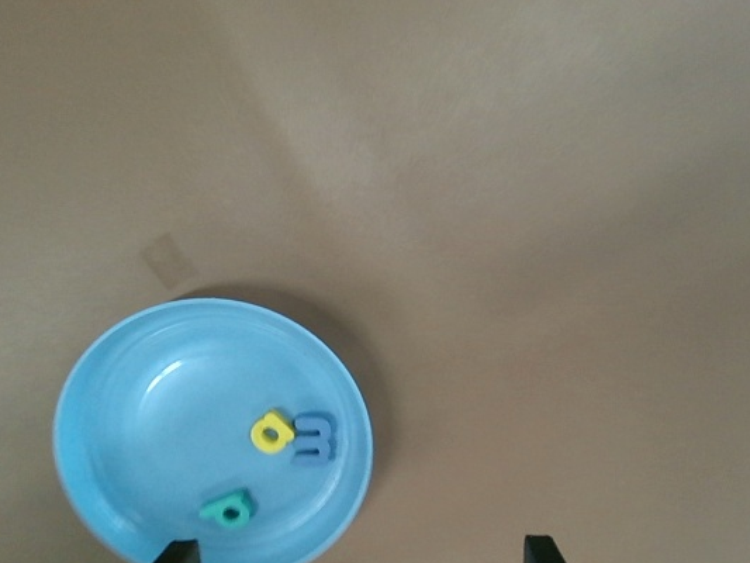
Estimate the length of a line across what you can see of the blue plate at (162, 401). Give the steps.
True span ≈ 19.7 cm
Edges: (59, 400), (368, 480)
Span in the image = √((368 − 59)² + (480 − 400)²) = 319 px
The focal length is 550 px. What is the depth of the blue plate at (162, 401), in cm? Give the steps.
Depth = focal length × true span / span in the image = 550 × 19.7 / 319 = 34.0 cm
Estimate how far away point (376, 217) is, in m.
0.343
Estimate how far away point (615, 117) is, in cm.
33.9
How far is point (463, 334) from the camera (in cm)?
36.5
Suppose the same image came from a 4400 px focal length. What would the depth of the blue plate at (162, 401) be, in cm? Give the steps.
Depth = focal length × true span / span in the image = 4400 × 19.7 / 319 = 271.7 cm
